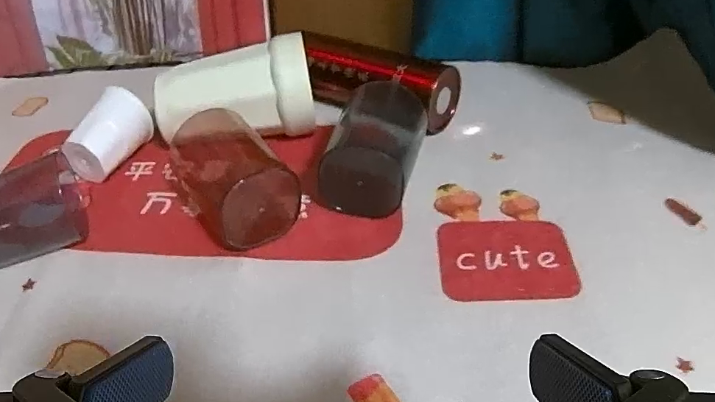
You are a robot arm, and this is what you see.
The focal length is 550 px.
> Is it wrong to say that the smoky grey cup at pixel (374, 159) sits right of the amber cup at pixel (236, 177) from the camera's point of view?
No.
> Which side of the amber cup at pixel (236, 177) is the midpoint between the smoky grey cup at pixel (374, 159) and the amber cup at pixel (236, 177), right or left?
Right.
